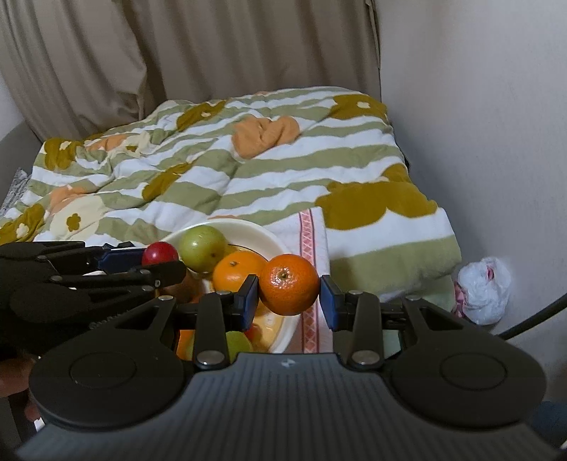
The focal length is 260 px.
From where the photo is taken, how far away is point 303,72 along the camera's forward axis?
1.175 m

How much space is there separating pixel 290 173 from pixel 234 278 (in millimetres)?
498

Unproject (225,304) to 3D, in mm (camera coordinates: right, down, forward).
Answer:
(-25, 33, 99)

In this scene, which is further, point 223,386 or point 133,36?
point 133,36

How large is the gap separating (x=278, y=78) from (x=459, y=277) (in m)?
1.171

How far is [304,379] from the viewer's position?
5.1 centimetres

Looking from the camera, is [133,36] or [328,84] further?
[328,84]

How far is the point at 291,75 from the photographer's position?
3.887 feet

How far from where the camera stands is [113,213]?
69.5cm

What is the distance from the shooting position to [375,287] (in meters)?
0.398

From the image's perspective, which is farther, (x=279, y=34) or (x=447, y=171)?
(x=279, y=34)

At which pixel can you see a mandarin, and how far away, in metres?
[289, 284], 0.124 metres

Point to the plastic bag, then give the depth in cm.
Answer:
[484,287], 46.4 cm

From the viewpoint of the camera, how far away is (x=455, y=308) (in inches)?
19.68

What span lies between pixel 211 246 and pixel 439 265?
0.349 m

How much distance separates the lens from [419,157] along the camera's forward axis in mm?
862

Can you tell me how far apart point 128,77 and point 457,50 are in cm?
132.3

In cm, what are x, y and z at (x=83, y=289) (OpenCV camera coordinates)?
(-11.6, 3.9, 11.4)

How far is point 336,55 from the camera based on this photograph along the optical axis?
1.105 meters
